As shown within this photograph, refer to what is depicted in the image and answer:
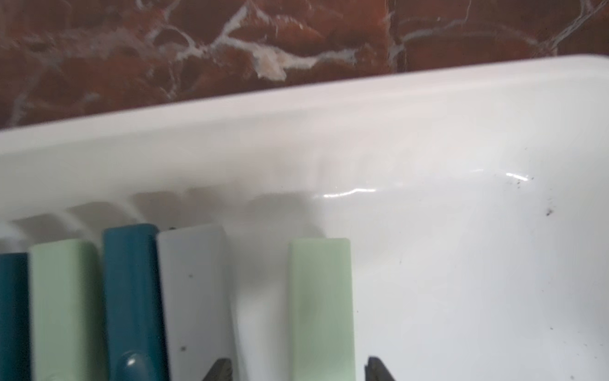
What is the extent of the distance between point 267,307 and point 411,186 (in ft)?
0.33

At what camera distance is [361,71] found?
19.4 cm

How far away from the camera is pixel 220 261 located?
130 millimetres

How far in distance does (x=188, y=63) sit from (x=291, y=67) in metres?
0.06

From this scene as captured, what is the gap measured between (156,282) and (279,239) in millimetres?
63

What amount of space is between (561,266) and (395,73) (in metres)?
0.14

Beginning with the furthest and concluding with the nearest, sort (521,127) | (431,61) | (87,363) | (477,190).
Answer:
(431,61), (477,190), (521,127), (87,363)

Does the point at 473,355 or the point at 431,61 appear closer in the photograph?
the point at 473,355

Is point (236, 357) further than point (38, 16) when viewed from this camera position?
No

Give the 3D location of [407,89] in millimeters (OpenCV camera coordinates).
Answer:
(36, -33, 111)

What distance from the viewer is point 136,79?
183mm

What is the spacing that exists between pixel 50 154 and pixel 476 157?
19.9cm

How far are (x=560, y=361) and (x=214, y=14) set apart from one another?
27.0 centimetres

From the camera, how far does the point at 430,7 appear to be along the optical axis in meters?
0.21

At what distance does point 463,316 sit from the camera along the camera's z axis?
6.46 inches

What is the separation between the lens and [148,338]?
0.391 feet

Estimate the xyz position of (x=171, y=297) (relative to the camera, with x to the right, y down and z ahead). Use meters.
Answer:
(-0.054, 0.041, 0.123)

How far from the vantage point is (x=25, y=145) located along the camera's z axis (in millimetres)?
102

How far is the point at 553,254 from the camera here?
6.88 inches

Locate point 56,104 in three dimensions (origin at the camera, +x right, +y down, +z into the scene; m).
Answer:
(-0.143, -0.046, 0.176)

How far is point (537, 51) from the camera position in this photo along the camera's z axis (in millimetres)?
207

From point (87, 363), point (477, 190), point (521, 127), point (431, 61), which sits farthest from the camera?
point (431, 61)

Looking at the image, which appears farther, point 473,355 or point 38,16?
point 38,16
